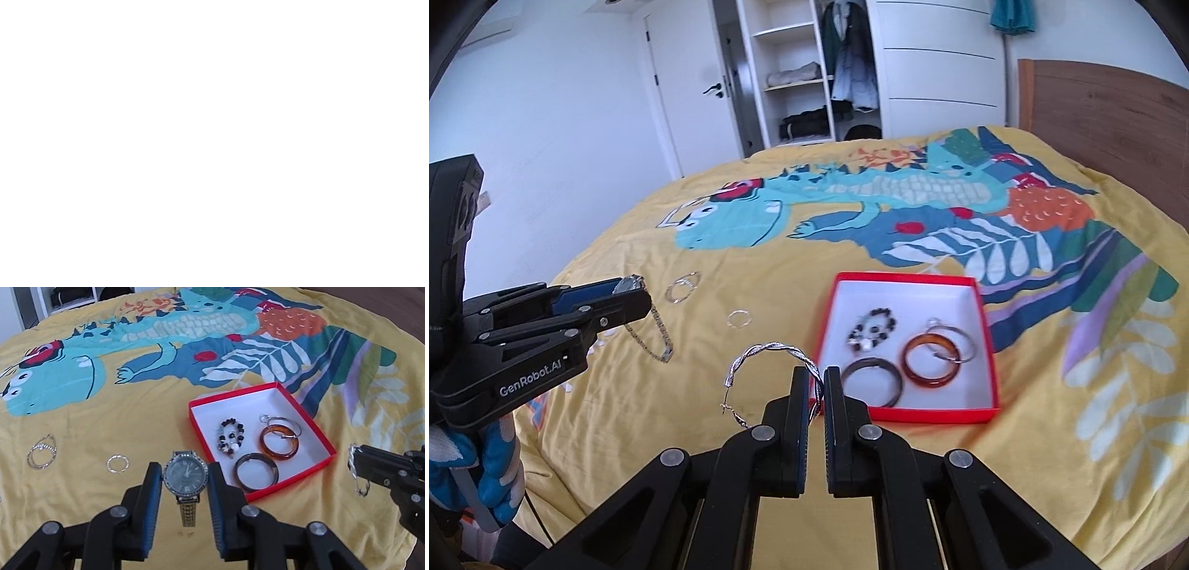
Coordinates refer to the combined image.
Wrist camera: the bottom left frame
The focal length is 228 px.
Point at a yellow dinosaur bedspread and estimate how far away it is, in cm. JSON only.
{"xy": [71, 496], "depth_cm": 32.2}
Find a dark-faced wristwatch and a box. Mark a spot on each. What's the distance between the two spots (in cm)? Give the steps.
Dark-faced wristwatch: pixel (185, 478), depth ~ 10.6 cm
Box: pixel (289, 412), depth ~ 42.4 cm
Offset in the image plane ~ 21.2 cm
Depth offset = 42.4 - 10.6 = 31.8 cm
Total distance = sqrt(offset in the image plane**2 + depth offset**2) = sqrt(21.2**2 + 31.8**2) = 38.2 cm
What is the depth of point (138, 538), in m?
0.069
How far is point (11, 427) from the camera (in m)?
0.436
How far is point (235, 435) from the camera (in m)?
0.403
